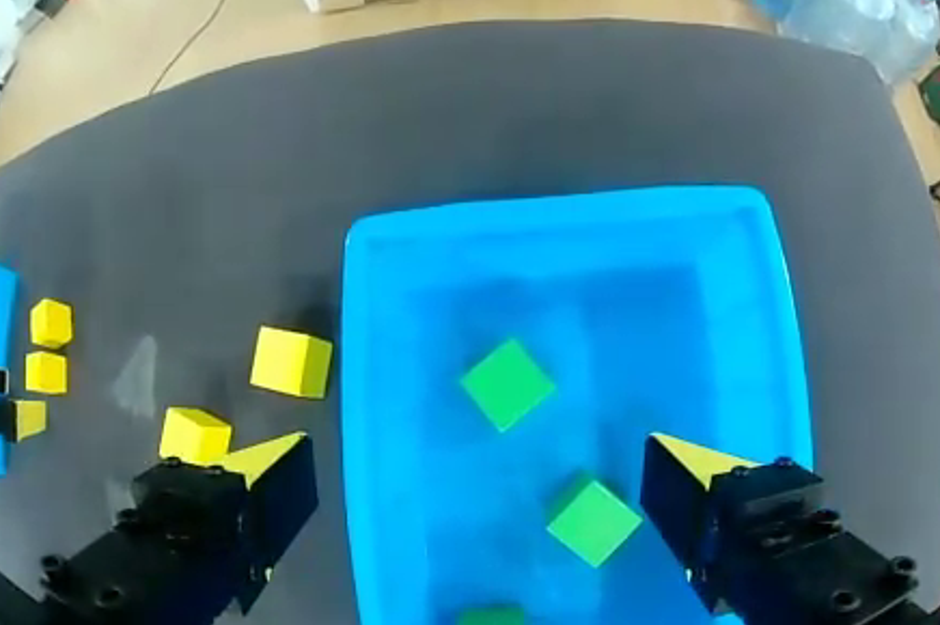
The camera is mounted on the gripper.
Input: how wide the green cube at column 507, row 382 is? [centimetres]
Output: approximately 2.8 centimetres
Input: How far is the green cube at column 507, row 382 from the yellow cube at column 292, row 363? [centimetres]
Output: approximately 10.4 centimetres
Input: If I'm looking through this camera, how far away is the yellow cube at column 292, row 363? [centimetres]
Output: approximately 20.1 centimetres
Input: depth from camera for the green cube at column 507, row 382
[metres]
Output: approximately 0.183 metres
